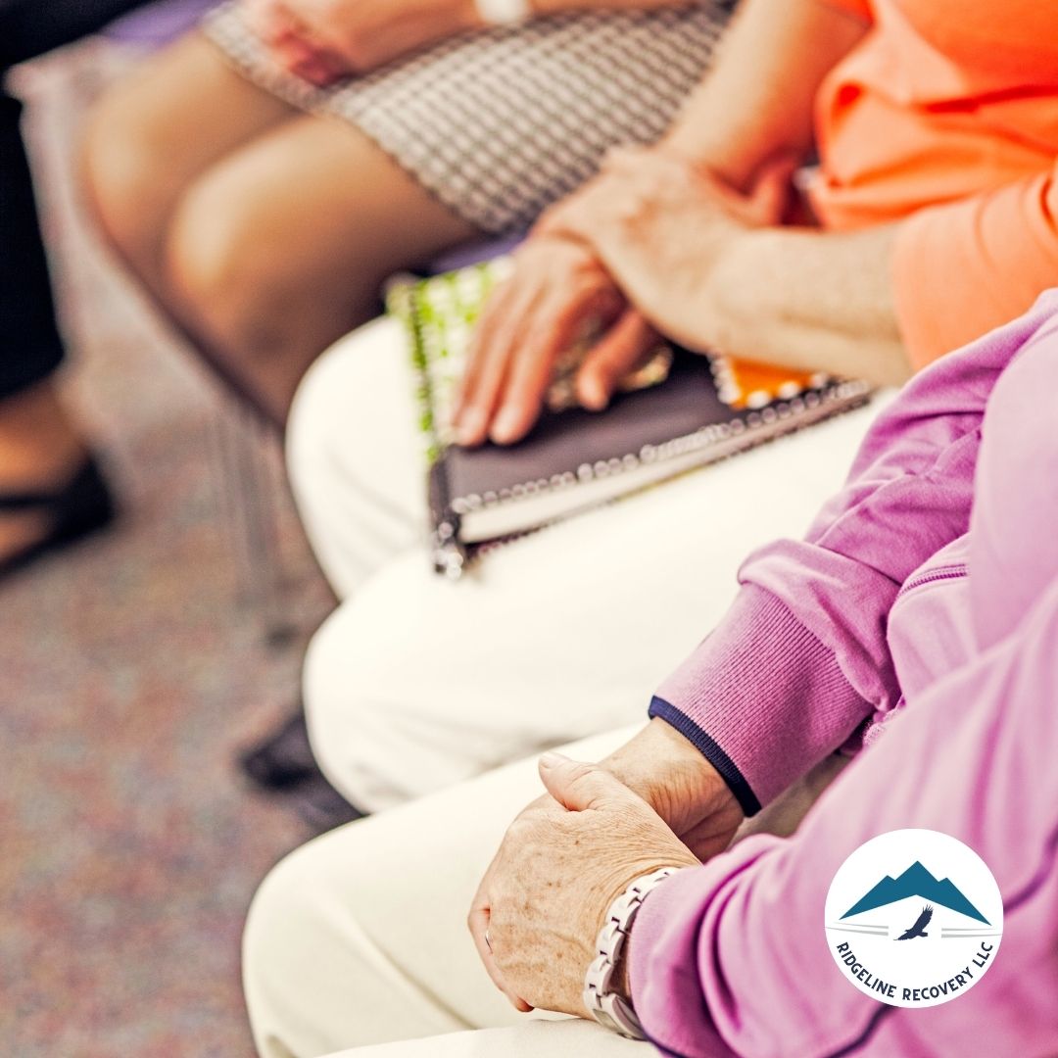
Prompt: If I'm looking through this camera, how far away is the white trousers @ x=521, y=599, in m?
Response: That's 1.064 m.

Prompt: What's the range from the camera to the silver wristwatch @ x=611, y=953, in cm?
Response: It's roughly 80.0 cm from the lens.

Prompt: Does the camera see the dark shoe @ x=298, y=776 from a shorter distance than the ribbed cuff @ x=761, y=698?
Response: no

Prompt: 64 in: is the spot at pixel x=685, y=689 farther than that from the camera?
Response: no

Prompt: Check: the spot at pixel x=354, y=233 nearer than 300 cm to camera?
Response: yes

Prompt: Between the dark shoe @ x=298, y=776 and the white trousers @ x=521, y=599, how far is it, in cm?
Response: Roughly 50.2 cm in a straight line.

